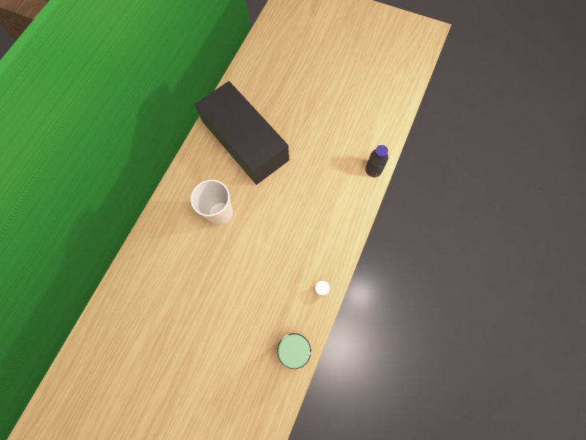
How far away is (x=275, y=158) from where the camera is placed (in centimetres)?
90.6

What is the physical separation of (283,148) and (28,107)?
533mm

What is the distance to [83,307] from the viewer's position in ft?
3.80

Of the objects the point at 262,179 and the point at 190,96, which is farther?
the point at 190,96

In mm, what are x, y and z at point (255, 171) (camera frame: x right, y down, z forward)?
(-92, -117, 889)

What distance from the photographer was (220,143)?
0.99 metres

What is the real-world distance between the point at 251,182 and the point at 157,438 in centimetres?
62.0

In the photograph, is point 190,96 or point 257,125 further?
point 190,96

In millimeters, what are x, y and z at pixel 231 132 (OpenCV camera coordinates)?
(-154, -218, 910)

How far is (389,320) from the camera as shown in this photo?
174.5 centimetres

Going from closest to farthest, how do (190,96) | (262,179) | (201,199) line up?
(201,199) → (262,179) → (190,96)

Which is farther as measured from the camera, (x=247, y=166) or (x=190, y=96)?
(x=190, y=96)

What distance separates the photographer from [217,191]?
0.88 metres

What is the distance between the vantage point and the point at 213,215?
0.81 meters

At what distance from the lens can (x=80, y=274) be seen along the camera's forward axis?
1080mm

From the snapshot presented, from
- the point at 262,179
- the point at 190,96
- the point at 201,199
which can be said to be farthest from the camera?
the point at 190,96

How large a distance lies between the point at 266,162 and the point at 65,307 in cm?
74.8

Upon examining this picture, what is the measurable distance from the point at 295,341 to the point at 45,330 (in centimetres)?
76.5

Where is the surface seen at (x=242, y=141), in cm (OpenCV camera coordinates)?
(-12.4, -19.4, 90.1)

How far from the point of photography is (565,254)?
5.971 ft

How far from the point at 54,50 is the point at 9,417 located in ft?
3.28

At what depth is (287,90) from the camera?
1.04 meters

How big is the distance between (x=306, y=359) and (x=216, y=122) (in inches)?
23.64
